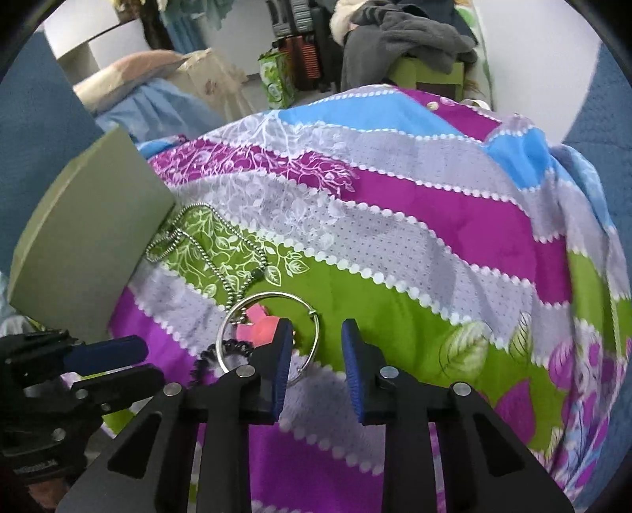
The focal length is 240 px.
1. Need depth of the point at [417, 98] from the camera. Tell me briefly.
9.4 inches, roughly.
2. Need depth of the pink clip at pixel [257, 325] from the camera. Tell me briefly.
5.6 inches, roughly.
3. Need depth of the point at [207, 222] from the camera. Tell me briefly.
7.5 inches, roughly.
4. Need depth of the point at [122, 323] from the camera. Tell me briefly.
6.2 inches, roughly.
5. Need depth of the point at [203, 79] from the camera. Tell me briefly.
21.1 inches, roughly.
6. Need depth of the point at [366, 340] from the camera. Tell me briefly.
5.2 inches, roughly.
